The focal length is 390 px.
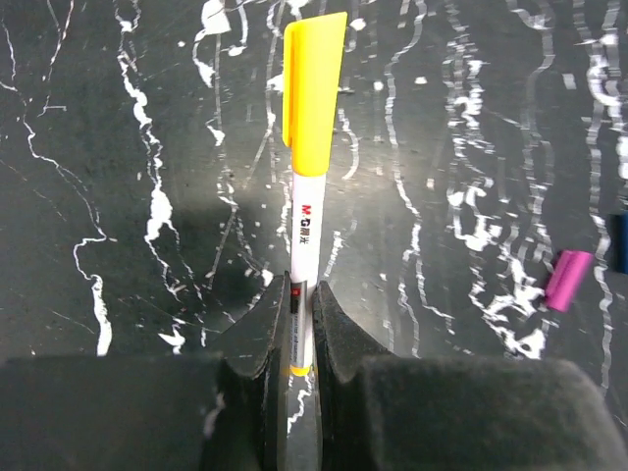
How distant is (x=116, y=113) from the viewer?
7.87 inches

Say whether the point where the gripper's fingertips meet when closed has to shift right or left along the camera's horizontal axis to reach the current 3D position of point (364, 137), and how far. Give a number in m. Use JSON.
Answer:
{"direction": "right", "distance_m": 0.035}

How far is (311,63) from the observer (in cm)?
9.2

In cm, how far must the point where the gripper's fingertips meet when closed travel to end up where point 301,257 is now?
2.5

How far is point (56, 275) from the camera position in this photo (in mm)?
201

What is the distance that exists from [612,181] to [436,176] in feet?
0.420

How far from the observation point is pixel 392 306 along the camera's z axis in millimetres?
234

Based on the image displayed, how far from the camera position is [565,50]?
0.241 metres

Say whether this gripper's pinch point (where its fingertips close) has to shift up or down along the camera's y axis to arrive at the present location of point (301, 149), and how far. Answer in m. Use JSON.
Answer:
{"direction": "up", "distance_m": 0.043}

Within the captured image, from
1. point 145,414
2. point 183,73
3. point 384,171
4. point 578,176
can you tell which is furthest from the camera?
point 578,176

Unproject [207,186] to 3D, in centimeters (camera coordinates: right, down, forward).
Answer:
(-5.4, -2.8, 21.1)

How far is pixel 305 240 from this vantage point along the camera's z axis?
0.123m

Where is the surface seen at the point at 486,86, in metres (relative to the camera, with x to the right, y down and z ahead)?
(0.110, -0.093, 0.234)

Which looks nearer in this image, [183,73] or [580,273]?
[183,73]

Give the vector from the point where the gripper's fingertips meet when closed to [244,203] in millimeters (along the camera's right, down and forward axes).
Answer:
(-33, -38, 65)

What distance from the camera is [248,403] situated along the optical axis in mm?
49

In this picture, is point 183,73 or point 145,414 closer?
point 145,414

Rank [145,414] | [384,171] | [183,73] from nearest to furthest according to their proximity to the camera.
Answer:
1. [145,414]
2. [183,73]
3. [384,171]

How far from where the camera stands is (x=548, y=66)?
0.240 metres

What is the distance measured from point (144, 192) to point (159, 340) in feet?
0.268

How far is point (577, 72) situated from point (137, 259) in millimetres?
292

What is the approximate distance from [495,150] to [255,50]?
156 mm

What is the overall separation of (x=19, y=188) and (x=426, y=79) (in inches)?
9.10

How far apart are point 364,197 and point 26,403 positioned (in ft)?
0.676

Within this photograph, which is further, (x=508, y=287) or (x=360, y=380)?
(x=508, y=287)

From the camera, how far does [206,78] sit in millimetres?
206

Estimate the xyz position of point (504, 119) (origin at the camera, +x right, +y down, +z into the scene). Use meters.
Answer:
(0.123, -0.074, 0.238)
